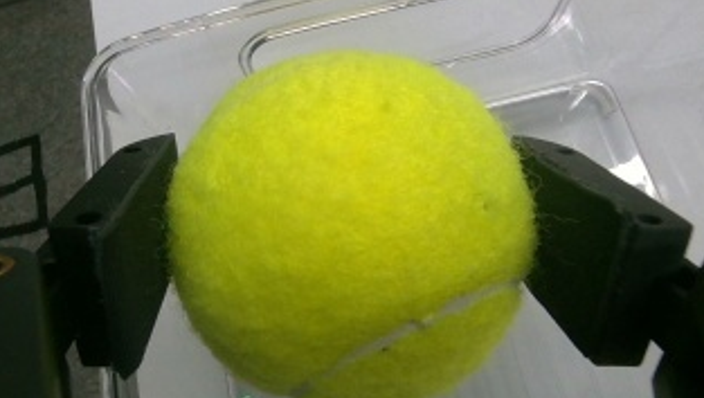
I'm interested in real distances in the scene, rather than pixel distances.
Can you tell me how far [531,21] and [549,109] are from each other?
3.7 centimetres

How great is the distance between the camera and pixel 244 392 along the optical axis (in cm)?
15.5

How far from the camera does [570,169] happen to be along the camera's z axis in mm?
94

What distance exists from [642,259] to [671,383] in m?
0.019

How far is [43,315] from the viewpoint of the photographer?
0.061 metres

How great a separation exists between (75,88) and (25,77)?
128mm

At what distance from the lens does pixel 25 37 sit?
103.3cm

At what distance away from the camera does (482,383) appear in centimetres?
15.5

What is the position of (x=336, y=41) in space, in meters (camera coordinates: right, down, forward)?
(-0.007, -0.061, 0.192)

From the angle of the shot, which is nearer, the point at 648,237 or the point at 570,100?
the point at 648,237

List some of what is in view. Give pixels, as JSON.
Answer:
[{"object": "clear tray", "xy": [554, 10]}]

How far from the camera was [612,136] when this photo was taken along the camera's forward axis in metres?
0.178

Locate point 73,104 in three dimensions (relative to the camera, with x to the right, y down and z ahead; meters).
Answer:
(-0.583, -0.198, 0.975)

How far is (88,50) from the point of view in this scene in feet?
3.324

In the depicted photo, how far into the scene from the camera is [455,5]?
197 millimetres

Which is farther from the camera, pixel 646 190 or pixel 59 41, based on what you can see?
pixel 59 41

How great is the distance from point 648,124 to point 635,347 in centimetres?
11.9

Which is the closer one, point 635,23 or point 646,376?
point 646,376
